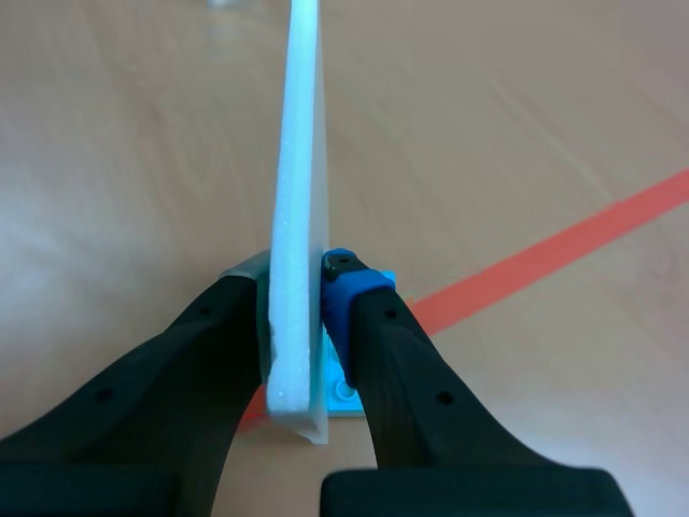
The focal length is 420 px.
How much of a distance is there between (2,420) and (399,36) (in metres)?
0.383

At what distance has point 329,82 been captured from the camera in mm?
332

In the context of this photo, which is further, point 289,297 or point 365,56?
point 365,56

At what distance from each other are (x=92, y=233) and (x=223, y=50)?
7.52 inches

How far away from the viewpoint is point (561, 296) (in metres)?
0.244

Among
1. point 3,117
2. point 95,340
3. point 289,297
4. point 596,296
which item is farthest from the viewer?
point 3,117

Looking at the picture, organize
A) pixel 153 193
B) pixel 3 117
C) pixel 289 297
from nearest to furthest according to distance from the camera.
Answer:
pixel 289 297
pixel 153 193
pixel 3 117

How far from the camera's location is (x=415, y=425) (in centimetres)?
6.1

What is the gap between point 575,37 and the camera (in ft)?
1.253

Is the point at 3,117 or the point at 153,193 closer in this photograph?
the point at 153,193

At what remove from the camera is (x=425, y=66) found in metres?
0.349

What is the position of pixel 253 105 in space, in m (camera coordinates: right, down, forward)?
(-0.073, -0.113, 0.315)

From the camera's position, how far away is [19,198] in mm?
261

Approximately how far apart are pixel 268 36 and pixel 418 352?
14.22 inches

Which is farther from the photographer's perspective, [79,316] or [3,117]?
[3,117]

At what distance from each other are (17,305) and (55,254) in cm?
3.4

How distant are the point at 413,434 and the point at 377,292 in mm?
42

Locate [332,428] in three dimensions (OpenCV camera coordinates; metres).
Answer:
(-0.009, 0.083, 0.202)

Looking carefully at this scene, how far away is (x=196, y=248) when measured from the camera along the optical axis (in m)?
0.249

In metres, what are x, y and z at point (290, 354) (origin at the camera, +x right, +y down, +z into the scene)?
(-0.012, 0.019, 0.083)

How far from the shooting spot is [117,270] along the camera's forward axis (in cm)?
23.9

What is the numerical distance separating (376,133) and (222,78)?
5.20 inches

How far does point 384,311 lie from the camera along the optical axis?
91 millimetres
